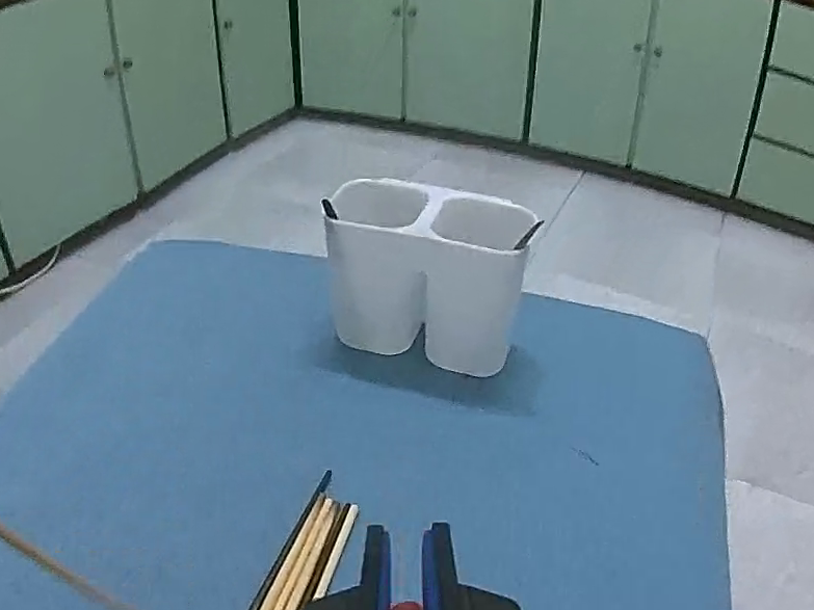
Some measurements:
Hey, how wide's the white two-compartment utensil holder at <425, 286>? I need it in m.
roughly 0.146 meters
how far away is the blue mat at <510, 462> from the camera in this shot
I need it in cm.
roughly 43.9 centimeters
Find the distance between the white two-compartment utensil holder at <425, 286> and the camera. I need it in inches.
roughly 18.5 inches
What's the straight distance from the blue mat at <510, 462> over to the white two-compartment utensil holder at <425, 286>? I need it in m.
roughly 0.143 meters
